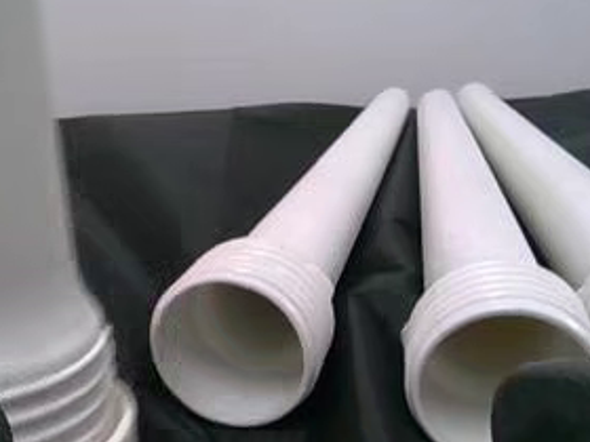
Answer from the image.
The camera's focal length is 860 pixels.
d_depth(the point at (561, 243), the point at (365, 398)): 1.5 inches
